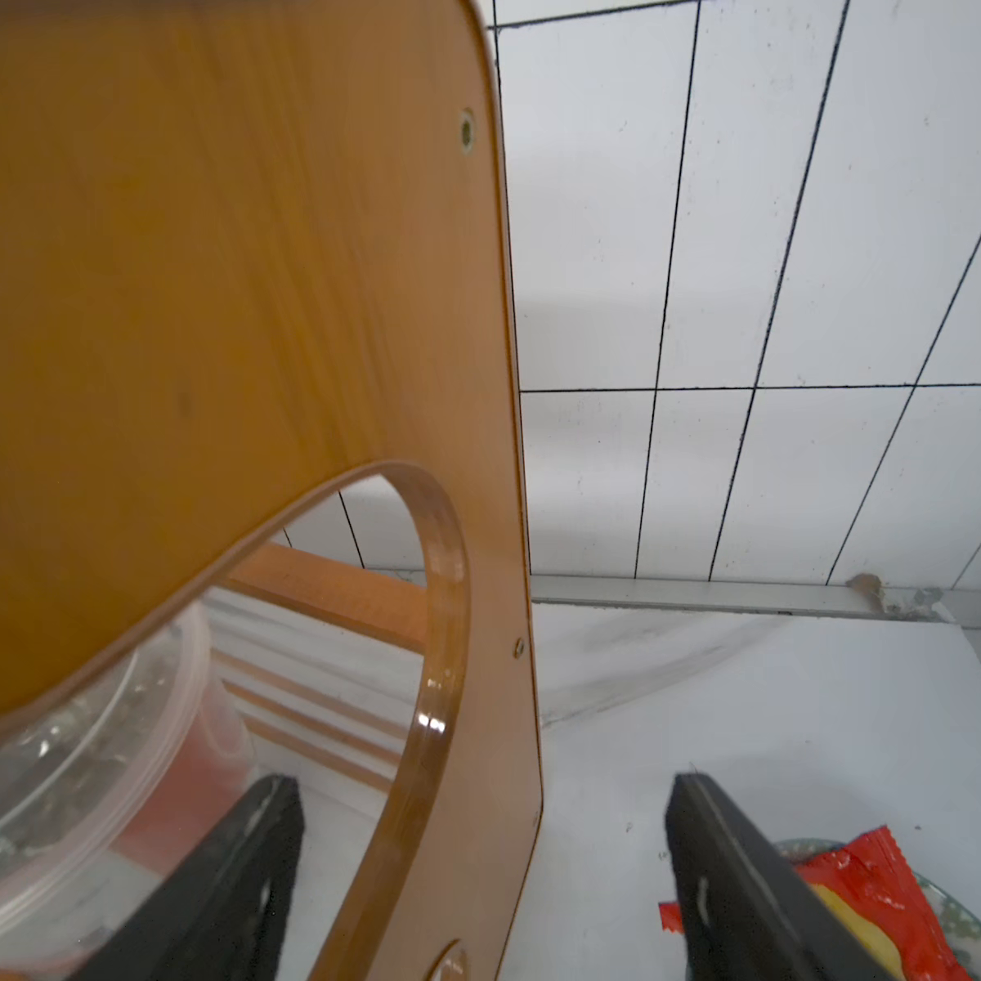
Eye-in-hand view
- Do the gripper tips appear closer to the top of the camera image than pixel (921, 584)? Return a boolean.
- False.
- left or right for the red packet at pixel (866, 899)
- The answer is right.
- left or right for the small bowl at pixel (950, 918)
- The answer is right.
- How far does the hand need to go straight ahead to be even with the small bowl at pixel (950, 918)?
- About 4.9 centimeters.
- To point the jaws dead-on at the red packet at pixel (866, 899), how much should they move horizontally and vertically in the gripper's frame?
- It's 13.5 centimeters to the right and 12.1 centimeters down.
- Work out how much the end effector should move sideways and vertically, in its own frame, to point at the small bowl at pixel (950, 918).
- The alignment correction needed for the small bowl at pixel (950, 918) in the gripper's frame is 16.3 centimeters to the right and 12.5 centimeters down.
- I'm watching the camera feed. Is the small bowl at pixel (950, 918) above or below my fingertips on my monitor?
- In the picture, the small bowl at pixel (950, 918) is below the fingertips.
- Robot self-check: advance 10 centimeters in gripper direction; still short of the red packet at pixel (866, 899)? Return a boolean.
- false
